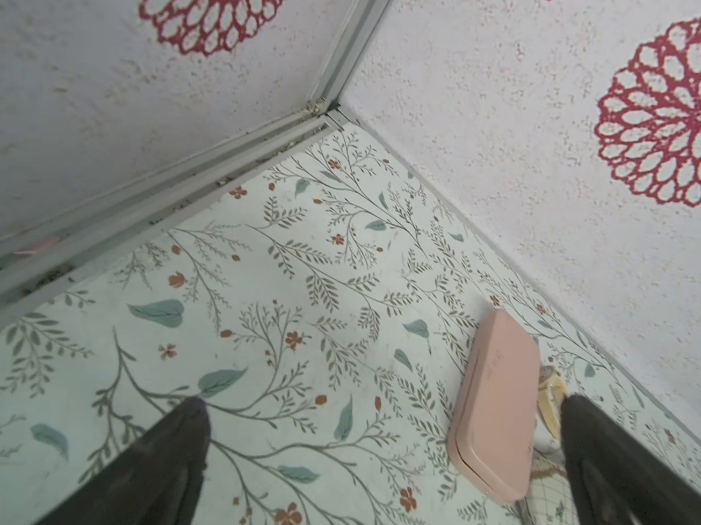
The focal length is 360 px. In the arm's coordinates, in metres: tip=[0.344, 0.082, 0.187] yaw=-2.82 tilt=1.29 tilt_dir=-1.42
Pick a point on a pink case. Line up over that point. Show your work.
Pink case: pixel (496, 407)
Going straight down, the gripper lands at: (213, 514)
Gap right in the image ≈ 0.208 m
Gap up in the image ≈ 0.077 m
Image right, in the arm's axes = (cos(yaw), sin(yaw)) = (cos(-2.82), sin(-2.82)) = (-0.949, -0.316)
Image up, in the arm's axes = (-sin(yaw), cos(yaw)) = (0.316, -0.949)
Move = gap right · image right + gap up · image up = 0.208 · (-0.949, -0.316) + 0.077 · (0.316, -0.949) = (-0.173, -0.139) m
Goal = tip + move = (0.344, 0.082) + (-0.173, -0.139) = (0.171, -0.057) m
Length of the move = √((-0.173)² + (-0.139)²) = 0.222 m
Lined up already (within 0.02 m)? 0.222 ≥ 0.02, so no
